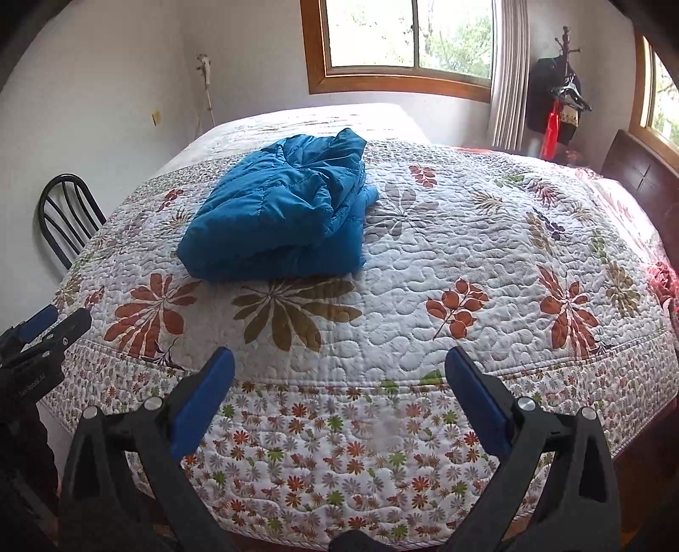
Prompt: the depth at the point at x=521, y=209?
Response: roughly 354 mm

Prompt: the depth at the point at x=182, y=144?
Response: roughly 1519 mm

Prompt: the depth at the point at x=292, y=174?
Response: roughly 275 mm

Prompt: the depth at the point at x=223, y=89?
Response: roughly 1523 mm

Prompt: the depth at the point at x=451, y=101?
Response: roughly 1585 mm

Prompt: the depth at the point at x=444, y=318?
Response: roughly 231 mm

